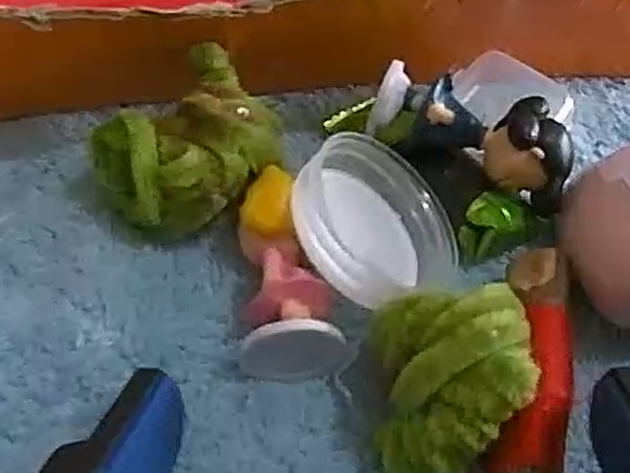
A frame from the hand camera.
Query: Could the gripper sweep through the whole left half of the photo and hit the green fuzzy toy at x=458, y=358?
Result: No
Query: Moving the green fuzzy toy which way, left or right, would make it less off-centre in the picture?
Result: Left
